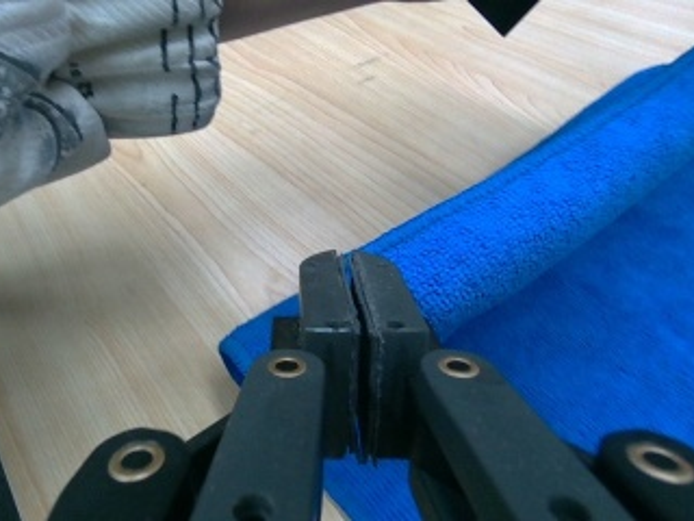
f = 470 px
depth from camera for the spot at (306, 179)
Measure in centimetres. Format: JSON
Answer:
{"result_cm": 28.0}
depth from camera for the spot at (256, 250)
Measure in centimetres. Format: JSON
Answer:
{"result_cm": 24.4}
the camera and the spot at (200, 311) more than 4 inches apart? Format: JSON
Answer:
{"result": true}
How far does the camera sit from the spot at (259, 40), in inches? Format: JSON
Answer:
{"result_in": 15.7}
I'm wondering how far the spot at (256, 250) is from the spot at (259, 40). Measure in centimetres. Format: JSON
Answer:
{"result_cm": 24.3}
